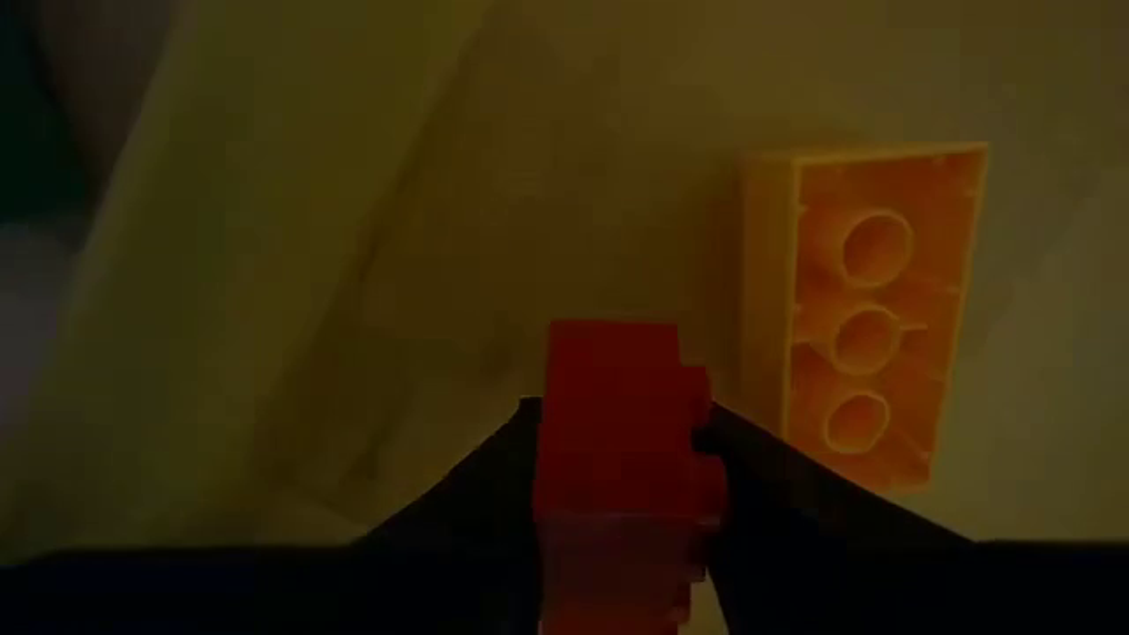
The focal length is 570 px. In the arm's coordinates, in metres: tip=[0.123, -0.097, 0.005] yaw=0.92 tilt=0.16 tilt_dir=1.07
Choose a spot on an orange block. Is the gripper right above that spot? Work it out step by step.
Orange block: at (865, 336)
Going straight down, the gripper lands at: (621, 422)
Gap right in the picture: about 0.039 m
Gap up in the picture: about 0.020 m
Picture right, in the arm's axes = (cos(yaw), sin(yaw)) = (cos(0.92), sin(0.92)) = (0.606, 0.796)
Picture up, in the arm's axes = (-sin(yaw), cos(yaw)) = (-0.796, 0.606)
Move = gap right * picture right + gap up * picture up = 0.039 * (0.606, 0.796) + 0.020 * (-0.796, 0.606) = (0.008, 0.043) m
New position = tip + move = (0.123, -0.097) + (0.008, 0.043) = (0.131, -0.054) m
Distance to move = sqrt(0.008^2 + 0.043^2) = 0.044 m
Lined up (within 0.02 m)? 0.044 >= 0.02, so no
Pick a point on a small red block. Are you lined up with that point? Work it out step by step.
Small red block: at (618, 415)
Going straight down, the gripper lands at: (621, 422)
Gap right in the picture: about -0.007 m
Gap up in the picture: about 0.016 m
Picture right, in the arm's axes = (cos(yaw), sin(yaw)) = (cos(0.92), sin(0.92)) = (0.606, 0.796)
Picture up, in the arm's axes = (-sin(yaw), cos(yaw)) = (-0.796, 0.606)
Move = gap right * picture right + gap up * picture up = -0.007 * (0.606, 0.796) + 0.016 * (-0.796, 0.606) = (-0.017, 0.004) m
New position = tip + move = (0.123, -0.097) + (-0.017, 0.004) = (0.106, -0.093) m
Distance to move = sqrt((-0.017)^2 + 0.004^2) = 0.017 m
Lined up (within 0.02 m)? 0.017 < 0.02, so yes
